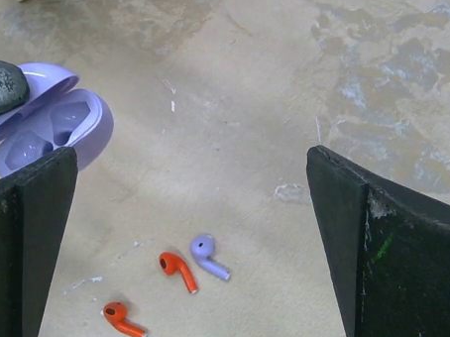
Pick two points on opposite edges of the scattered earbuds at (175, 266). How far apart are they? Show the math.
Actual span ≈ 3.0 cm
Opposite edges: (161, 255), (197, 283)
Span in the image = √((197 - 161)² + (283 - 255)²) = 46 px
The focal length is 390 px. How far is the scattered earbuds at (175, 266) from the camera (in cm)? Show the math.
Depth = focal length · actual span / span in the image = 390 · 3.0 / 46 = 25.4 cm
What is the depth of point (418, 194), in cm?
9.6
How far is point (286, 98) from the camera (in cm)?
29.9
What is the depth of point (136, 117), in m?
0.32
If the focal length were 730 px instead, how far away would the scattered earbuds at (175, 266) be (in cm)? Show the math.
Depth = focal length · actual span / span in the image = 730 · 3.0 / 46 = 47.6 cm
